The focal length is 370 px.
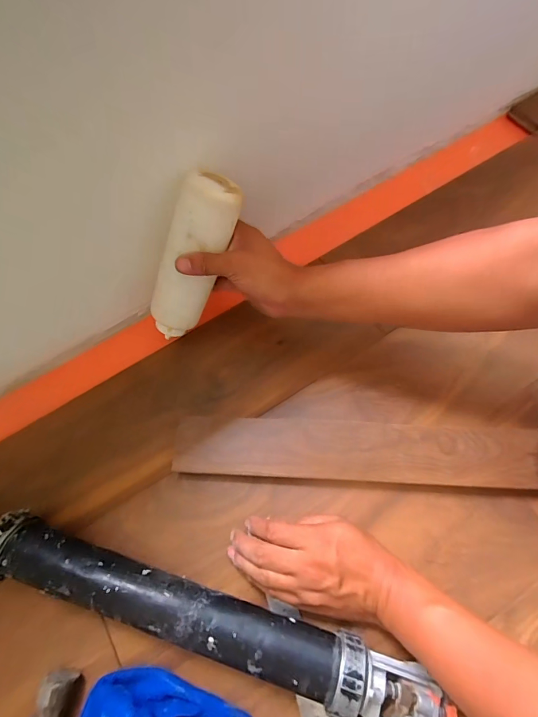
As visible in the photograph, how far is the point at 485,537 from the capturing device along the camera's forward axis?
1.306ft

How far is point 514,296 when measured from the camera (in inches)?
12.46

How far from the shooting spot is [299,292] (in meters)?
0.376

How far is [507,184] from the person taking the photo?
565mm

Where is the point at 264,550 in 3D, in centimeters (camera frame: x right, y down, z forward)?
(-0.4, 18.6, 35.4)

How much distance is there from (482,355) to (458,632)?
0.312 metres

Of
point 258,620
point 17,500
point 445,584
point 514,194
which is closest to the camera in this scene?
point 258,620

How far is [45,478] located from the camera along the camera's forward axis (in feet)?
1.418

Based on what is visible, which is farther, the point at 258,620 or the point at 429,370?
the point at 429,370

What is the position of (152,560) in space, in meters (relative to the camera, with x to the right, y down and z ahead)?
(-0.126, 0.219, 0.398)

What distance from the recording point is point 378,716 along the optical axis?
322 mm

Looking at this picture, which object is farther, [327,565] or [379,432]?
[379,432]

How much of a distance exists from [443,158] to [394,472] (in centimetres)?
52.3

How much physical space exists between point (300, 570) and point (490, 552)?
0.704 feet

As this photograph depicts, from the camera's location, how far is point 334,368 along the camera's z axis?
480 mm

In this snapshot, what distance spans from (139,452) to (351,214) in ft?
1.527

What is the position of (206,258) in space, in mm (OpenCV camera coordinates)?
(-66, -106, 390)

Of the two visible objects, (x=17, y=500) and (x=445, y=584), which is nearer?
(x=445, y=584)

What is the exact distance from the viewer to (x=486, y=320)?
0.337 m

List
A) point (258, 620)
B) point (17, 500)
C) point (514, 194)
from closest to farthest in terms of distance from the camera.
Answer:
point (258, 620) < point (17, 500) < point (514, 194)

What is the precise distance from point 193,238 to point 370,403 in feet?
0.934

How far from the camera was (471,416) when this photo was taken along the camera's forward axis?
43.5cm

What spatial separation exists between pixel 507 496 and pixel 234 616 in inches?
12.47
